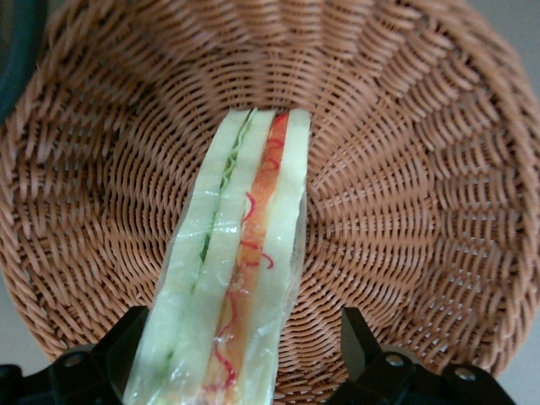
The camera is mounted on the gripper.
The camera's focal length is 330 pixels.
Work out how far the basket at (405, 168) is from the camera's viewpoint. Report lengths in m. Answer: 0.192m
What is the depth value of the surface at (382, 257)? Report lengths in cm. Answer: 20.6cm
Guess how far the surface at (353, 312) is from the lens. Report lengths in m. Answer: 0.138m
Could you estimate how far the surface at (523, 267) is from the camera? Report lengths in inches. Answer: 6.2in
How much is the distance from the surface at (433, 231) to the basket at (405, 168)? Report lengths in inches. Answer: 1.8in
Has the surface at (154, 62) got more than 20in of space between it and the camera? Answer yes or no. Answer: No
